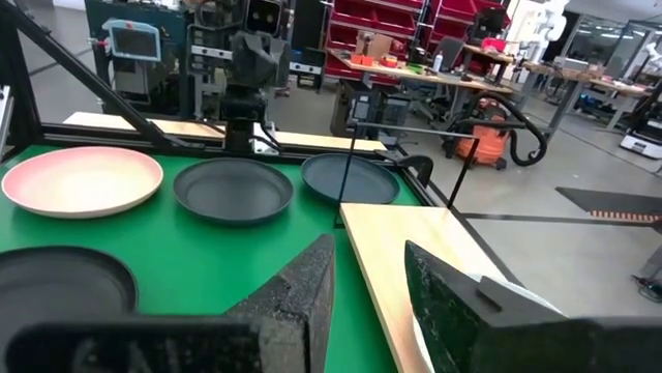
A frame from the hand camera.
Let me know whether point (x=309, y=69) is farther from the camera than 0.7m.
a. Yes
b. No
b
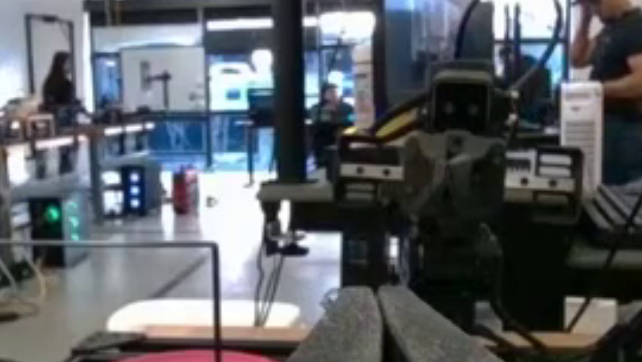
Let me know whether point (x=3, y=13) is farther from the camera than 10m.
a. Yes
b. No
b
